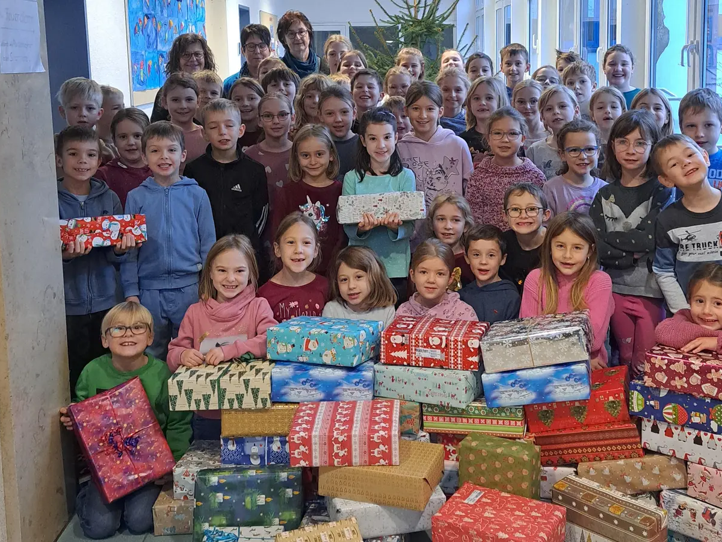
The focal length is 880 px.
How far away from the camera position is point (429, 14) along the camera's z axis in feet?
25.4

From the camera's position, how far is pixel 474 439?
3213 millimetres

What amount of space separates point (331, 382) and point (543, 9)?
31.7 ft

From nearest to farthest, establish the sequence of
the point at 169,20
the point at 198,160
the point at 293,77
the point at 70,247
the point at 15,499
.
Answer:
the point at 15,499, the point at 70,247, the point at 198,160, the point at 293,77, the point at 169,20

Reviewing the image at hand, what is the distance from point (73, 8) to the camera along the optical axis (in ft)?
24.5

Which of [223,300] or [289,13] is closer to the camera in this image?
[223,300]

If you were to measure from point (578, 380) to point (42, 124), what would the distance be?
2165 millimetres

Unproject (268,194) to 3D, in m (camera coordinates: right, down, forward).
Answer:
(-0.48, -0.39, 4.53)

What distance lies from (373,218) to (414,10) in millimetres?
4331

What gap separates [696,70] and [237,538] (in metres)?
5.29

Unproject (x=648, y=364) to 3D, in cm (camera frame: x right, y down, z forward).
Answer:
(103, 34, 311)

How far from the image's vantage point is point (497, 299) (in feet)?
12.7

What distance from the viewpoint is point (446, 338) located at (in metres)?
3.30

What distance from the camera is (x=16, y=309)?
10.1 feet

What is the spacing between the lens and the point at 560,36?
1099cm

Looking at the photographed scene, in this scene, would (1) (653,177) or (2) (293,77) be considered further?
(2) (293,77)

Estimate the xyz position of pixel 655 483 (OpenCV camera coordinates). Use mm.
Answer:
(1071, 771, 3149)

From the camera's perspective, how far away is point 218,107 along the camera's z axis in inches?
176

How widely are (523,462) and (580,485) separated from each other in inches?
8.5

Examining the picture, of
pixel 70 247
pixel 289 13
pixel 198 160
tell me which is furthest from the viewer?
pixel 289 13

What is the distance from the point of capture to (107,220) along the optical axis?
3.84 m

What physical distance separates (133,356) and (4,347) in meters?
0.68

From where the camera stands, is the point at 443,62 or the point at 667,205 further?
the point at 443,62
